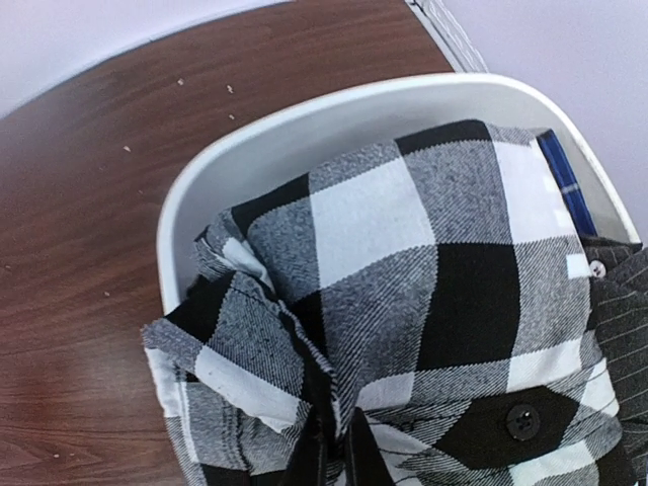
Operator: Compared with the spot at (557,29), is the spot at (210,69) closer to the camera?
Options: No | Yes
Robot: No
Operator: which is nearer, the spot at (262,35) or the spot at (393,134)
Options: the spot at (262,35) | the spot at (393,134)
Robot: the spot at (393,134)
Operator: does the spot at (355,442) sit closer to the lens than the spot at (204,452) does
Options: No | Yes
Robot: Yes
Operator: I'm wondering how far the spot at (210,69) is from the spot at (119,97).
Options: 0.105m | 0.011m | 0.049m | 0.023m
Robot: 0.105m
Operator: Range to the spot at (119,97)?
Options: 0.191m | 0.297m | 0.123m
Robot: 0.297m
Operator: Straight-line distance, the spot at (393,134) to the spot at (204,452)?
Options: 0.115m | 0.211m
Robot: 0.211m
